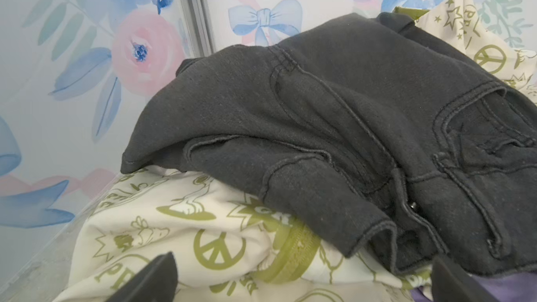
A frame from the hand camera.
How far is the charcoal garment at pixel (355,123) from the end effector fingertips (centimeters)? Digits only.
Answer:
9.5
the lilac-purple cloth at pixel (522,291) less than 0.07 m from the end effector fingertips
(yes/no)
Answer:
no
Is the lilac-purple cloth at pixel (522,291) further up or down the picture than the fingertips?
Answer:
down
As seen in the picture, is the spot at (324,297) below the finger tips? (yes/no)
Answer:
yes
